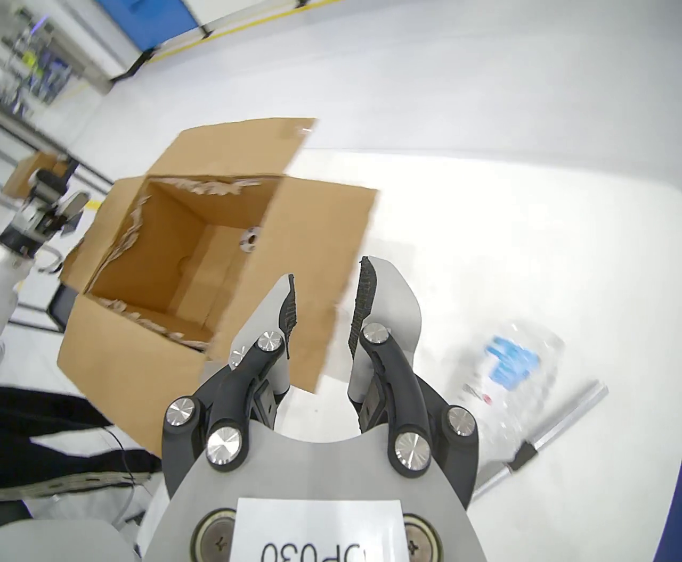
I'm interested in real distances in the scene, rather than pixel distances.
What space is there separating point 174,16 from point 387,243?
13.536 feet

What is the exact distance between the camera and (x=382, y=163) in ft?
1.57

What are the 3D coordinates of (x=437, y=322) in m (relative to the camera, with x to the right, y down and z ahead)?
(0.159, 0.062, 0.355)

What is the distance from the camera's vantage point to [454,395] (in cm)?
31.8

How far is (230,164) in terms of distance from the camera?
0.38 metres

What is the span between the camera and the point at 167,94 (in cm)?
256.4

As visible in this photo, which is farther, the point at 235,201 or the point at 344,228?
the point at 235,201

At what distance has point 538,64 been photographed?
44.23 inches

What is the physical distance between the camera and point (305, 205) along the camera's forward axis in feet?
1.00

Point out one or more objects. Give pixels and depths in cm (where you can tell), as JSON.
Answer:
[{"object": "clear plastic bottle", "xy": [512, 366]}, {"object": "thin metal rod", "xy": [560, 421], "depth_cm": 25.7}]

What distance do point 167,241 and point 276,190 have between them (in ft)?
0.95

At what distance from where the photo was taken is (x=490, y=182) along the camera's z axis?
1.272ft

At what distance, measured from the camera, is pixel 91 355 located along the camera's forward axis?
0.36m

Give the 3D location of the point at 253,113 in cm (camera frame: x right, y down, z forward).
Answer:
(-51.4, -122.6, 187.9)

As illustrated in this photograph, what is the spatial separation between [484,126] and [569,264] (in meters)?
1.15

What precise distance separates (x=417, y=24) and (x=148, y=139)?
7.940ft

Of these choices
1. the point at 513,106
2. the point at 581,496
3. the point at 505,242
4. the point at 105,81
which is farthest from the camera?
the point at 105,81

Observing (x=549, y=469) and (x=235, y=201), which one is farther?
(x=235, y=201)
